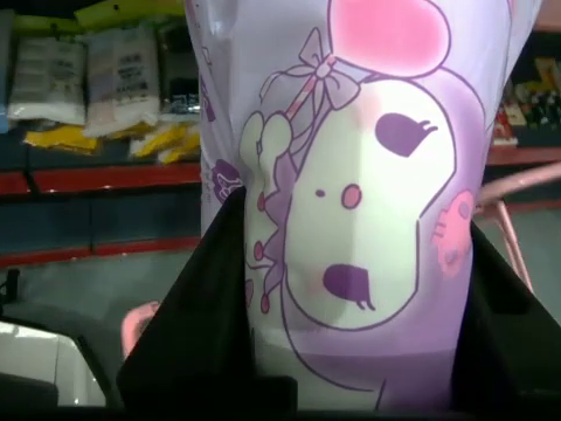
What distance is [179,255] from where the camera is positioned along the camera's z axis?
1.111 metres

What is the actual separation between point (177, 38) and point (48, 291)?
0.773m

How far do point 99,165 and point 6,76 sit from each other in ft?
0.593

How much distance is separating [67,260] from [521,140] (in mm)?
1158

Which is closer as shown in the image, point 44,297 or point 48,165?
point 48,165

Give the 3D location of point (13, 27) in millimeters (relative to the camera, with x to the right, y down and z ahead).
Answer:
(-420, -290, 629)

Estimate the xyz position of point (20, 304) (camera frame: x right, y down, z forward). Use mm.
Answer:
(-662, 241, 1015)

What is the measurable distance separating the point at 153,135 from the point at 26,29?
0.889ft

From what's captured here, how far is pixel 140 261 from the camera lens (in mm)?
1089

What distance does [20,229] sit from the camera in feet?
3.173

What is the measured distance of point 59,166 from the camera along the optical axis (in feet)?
2.084

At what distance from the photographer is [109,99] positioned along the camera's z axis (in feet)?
1.992

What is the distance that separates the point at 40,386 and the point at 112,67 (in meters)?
0.662

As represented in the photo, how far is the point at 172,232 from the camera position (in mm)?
1040

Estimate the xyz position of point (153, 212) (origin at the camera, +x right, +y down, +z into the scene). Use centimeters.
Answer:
(-33.4, 0.6, 103.6)

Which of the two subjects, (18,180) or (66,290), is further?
(66,290)

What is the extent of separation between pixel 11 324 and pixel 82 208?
1.000 feet

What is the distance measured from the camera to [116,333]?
3.445 ft

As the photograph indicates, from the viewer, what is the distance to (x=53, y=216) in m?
0.985

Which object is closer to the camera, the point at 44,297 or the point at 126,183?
the point at 126,183

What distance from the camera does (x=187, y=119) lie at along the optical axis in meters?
0.599
